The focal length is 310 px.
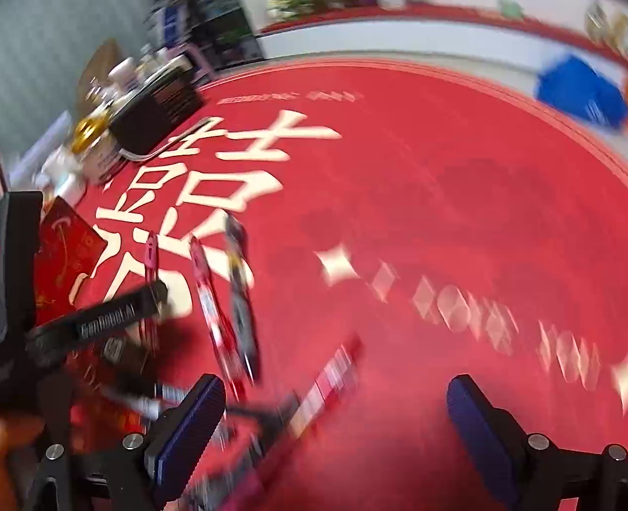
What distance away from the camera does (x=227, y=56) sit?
1.933m

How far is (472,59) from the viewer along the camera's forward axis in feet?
3.713

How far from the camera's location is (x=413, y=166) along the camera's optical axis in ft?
0.743

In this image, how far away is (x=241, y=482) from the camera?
0.120 metres

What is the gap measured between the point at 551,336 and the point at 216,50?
2569mm

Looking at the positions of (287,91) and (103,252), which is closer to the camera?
(103,252)

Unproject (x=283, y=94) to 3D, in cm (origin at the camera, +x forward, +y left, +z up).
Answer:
(38.3, 4.4, 22.1)

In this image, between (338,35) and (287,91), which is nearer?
(287,91)

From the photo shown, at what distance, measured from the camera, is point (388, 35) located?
1.269 m

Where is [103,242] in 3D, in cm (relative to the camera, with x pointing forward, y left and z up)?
(30.2, 24.7, 2.3)

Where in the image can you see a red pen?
(327, 391)

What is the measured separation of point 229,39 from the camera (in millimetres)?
1796

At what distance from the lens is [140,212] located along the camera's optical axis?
31.8 cm

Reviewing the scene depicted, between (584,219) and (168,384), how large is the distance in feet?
1.021

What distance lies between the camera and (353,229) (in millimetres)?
204

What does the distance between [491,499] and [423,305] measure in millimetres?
110

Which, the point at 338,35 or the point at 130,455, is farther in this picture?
the point at 338,35

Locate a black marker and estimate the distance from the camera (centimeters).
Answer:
(231, 482), 12.2 centimeters

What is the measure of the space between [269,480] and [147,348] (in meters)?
0.130
